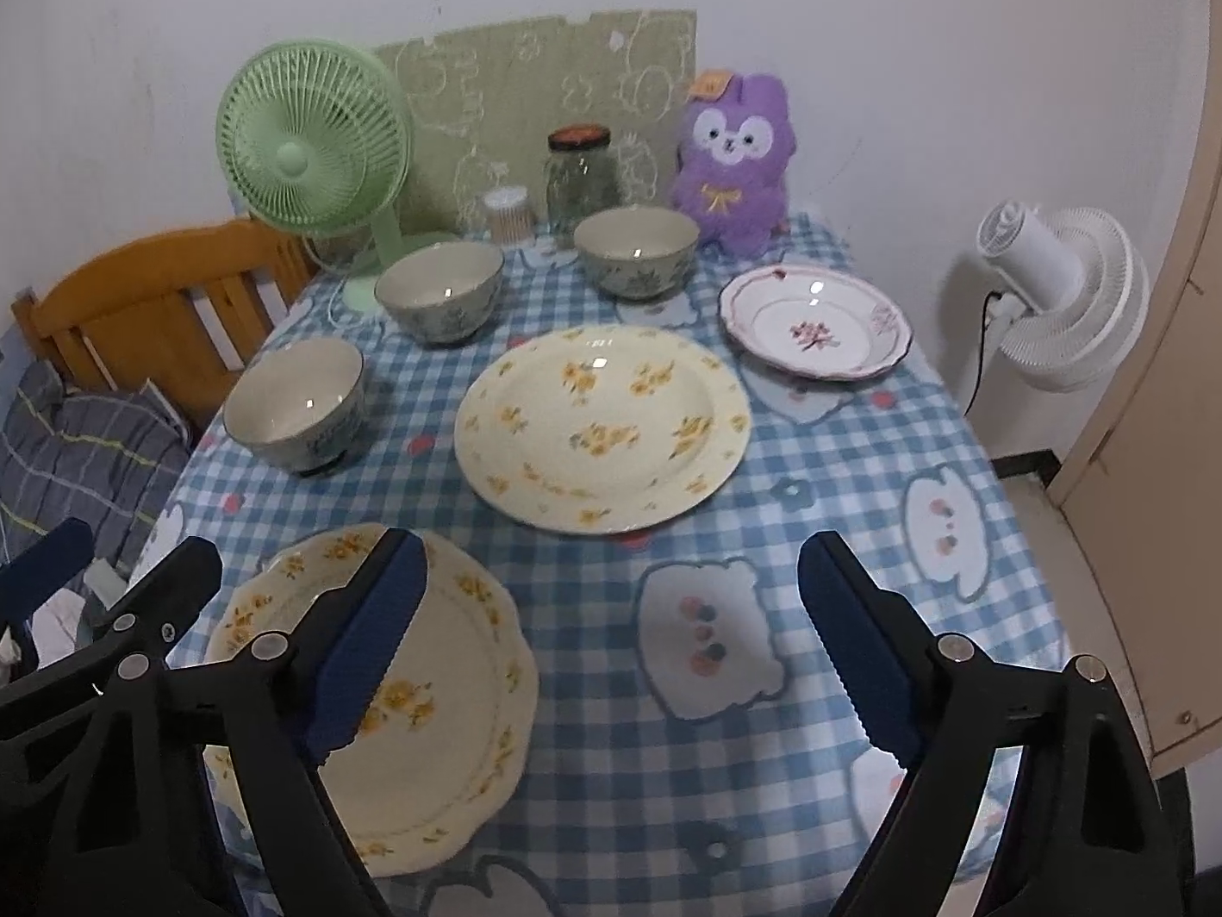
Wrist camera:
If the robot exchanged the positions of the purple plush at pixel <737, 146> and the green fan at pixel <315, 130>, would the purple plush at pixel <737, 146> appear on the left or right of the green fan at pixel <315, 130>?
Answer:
left
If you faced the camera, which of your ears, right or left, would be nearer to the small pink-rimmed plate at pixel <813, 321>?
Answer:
left
